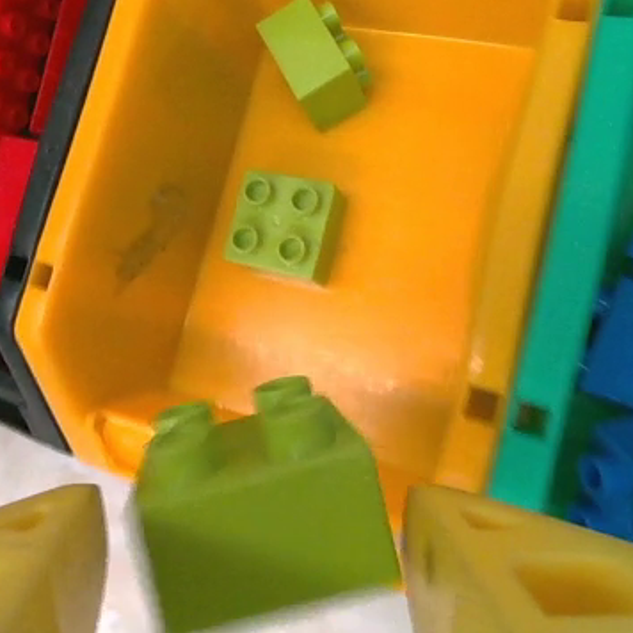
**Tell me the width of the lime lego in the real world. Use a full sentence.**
Width-wise, the lime lego comes in at 31 mm.

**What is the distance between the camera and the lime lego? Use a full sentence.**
From the lens, the lime lego is about 87 mm away.

